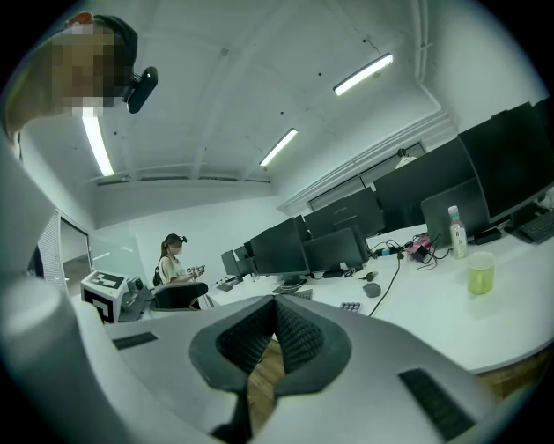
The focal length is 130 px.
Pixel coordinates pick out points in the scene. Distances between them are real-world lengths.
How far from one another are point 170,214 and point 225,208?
1348 millimetres

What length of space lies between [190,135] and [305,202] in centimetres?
362.5

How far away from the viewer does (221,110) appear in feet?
5.912

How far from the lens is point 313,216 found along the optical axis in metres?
0.986

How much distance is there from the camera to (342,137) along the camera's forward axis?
288.1cm

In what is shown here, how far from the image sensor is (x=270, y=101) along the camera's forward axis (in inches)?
82.62

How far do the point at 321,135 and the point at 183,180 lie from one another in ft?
12.732

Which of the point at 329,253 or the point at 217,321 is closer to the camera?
the point at 217,321

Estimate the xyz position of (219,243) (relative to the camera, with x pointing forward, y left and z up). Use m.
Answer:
(2.941, 1.338, -0.501)

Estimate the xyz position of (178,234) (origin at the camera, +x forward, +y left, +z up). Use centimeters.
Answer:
(246.0, 211.3, -26.2)

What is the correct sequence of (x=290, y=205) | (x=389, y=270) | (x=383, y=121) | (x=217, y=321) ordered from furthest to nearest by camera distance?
(x=290, y=205) > (x=383, y=121) > (x=389, y=270) > (x=217, y=321)

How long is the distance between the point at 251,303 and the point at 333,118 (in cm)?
411.6

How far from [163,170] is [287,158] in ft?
11.689

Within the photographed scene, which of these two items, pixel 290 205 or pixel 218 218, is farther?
pixel 290 205

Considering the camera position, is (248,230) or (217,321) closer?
(217,321)

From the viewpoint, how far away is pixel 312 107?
2.336 metres

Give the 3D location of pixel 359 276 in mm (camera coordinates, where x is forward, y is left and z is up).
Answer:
(614, -443, -287)

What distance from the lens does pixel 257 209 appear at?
402.1 centimetres

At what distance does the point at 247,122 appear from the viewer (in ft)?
7.914

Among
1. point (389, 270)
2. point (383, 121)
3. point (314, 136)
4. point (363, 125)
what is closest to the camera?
point (389, 270)

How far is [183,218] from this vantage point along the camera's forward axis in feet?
8.730

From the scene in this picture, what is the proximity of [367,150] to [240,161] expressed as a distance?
328.8cm

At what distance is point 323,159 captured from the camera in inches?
132.85
